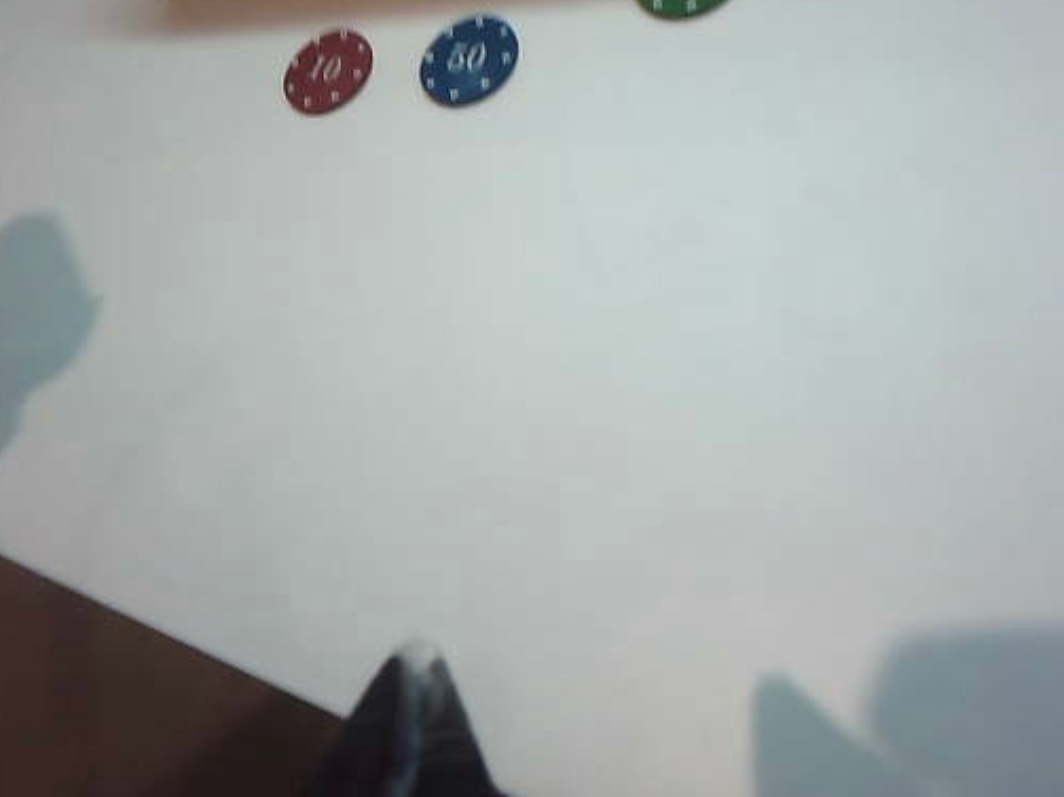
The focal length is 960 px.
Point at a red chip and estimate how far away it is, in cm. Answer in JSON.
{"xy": [331, 68], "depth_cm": 37.3}
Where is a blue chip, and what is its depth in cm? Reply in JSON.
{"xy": [472, 58], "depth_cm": 34.7}
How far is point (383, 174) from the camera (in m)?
0.342
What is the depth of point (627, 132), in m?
0.310
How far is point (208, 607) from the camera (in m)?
0.297
